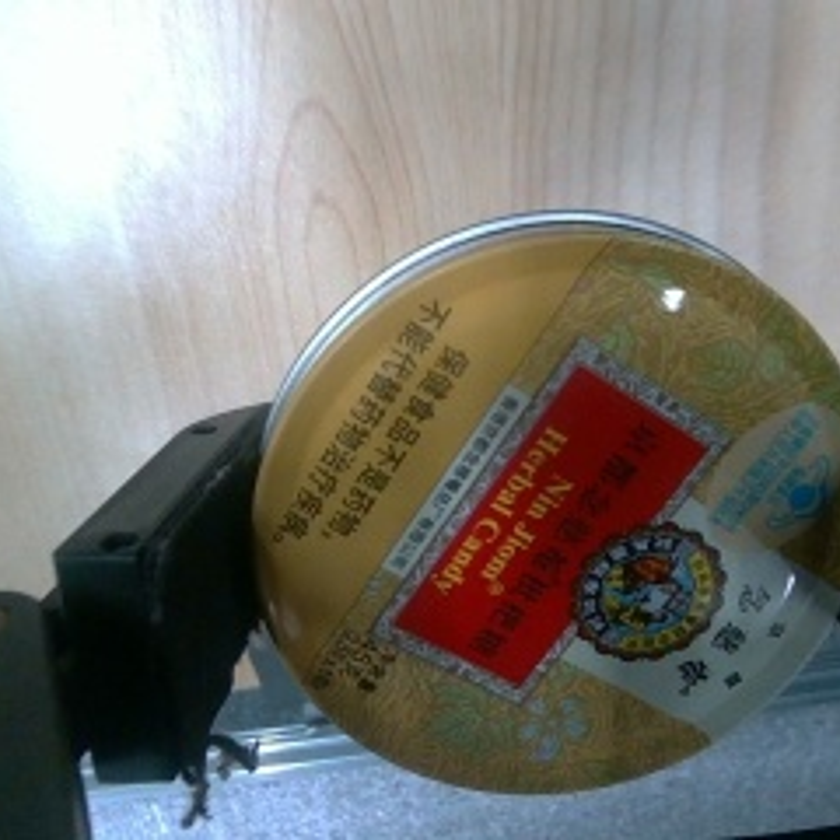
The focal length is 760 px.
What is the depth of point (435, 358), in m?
0.076
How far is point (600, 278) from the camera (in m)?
0.074
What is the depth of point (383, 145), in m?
0.183
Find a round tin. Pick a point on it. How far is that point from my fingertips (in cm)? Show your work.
Where the fingertips would meet: at (531, 463), depth ≈ 11.2 cm
Round tin: at (561, 516), depth ≈ 8.0 cm
Forward = object depth − fingertip depth = 8.0 − 11.2 = -3.2 cm
Right of the fingertips ≈ 0.1 cm
Down from the fingertips ≈ 0.4 cm
Total distance = √(forward² + right² + down²) = √((-3.2)² + 0.1² + 0.4²) = 3.2 cm
